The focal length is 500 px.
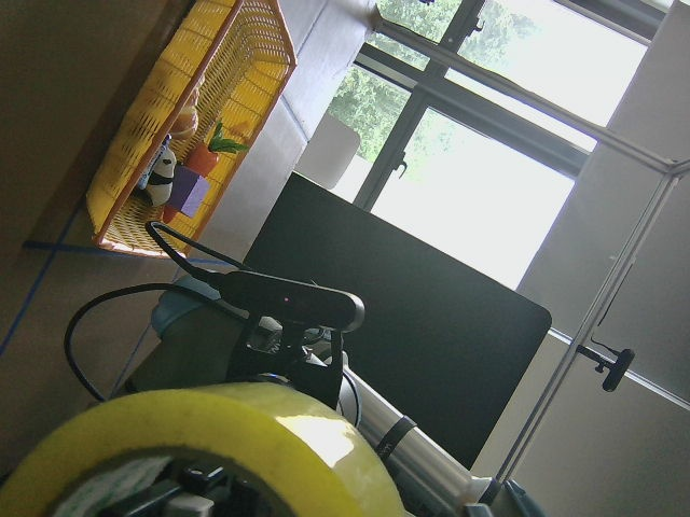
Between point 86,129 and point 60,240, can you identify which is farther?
point 60,240

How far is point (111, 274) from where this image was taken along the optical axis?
2.596 feet

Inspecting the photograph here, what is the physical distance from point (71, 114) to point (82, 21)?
0.101m

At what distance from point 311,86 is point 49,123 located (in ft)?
2.607

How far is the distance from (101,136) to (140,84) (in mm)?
82

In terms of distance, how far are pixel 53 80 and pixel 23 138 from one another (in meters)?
0.066

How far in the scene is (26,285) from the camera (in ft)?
2.027

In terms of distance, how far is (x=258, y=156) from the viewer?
1132 mm

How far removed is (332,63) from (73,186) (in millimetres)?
850

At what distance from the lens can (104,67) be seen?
554 mm

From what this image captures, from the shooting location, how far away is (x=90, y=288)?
754 millimetres

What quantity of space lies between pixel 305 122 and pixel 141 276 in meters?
0.636

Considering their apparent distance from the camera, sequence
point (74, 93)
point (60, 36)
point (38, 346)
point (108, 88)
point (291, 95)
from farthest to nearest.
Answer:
point (291, 95) > point (38, 346) > point (108, 88) > point (74, 93) > point (60, 36)

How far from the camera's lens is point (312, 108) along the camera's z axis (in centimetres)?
130.9

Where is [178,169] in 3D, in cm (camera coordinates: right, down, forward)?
(-24.4, -13.5, 73.3)

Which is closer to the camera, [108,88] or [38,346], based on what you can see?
[108,88]

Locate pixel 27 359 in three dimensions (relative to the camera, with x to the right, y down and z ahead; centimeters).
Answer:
(-44.3, 13.6, 69.7)

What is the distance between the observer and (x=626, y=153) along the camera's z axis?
1336 mm

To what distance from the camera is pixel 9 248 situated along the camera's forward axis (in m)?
0.559

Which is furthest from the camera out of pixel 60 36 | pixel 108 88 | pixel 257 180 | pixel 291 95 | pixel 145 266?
pixel 257 180

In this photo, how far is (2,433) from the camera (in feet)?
2.403

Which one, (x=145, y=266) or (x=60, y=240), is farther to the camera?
(x=145, y=266)

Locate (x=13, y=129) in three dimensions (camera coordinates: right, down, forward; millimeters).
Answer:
(-321, -128, 483)
